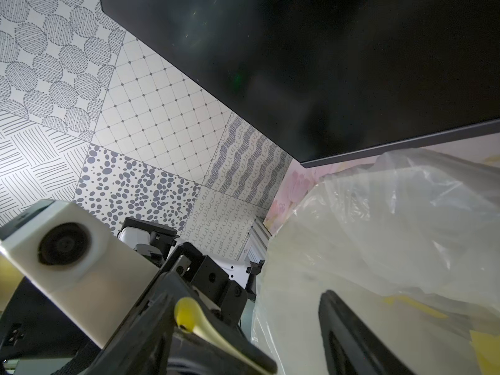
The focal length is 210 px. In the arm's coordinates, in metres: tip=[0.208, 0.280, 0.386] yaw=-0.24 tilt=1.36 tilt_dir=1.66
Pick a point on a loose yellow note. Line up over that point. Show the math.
Loose yellow note: at (189, 313)
Spot straight below the gripper: (490, 353)
Gap right in the picture ≈ -0.018 m
Gap up in the picture ≈ -0.002 m
Picture right, in the arm's axes = (cos(yaw), sin(yaw)) = (cos(-0.24), sin(-0.24)) = (0.971, -0.238)
Picture up, in the arm's axes = (-sin(yaw), cos(yaw)) = (0.238, 0.971)
Move = gap right × picture right + gap up × picture up = -0.018 × (0.971, -0.238) + (-0.002) × (0.238, 0.971) = (-0.018, 0.002) m
Goal = tip + move = (0.208, 0.280) + (-0.018, 0.002) = (0.190, 0.282) m
Length of the move = √((-0.018)² + 0.002²) = 0.018 m
Lined up before moving (within 0.02 m)? 0.018 < 0.02, so yes
